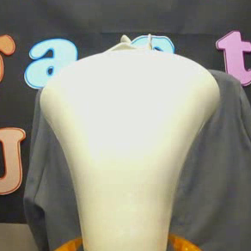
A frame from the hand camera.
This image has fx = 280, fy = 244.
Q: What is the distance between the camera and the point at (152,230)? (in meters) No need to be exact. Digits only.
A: 0.11
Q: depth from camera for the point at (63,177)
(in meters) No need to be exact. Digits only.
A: 0.48
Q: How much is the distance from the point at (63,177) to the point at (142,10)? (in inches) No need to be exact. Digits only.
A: 42
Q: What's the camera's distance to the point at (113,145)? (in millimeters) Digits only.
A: 124
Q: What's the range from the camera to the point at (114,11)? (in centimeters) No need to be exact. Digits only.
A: 123
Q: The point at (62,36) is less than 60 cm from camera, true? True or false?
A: False.
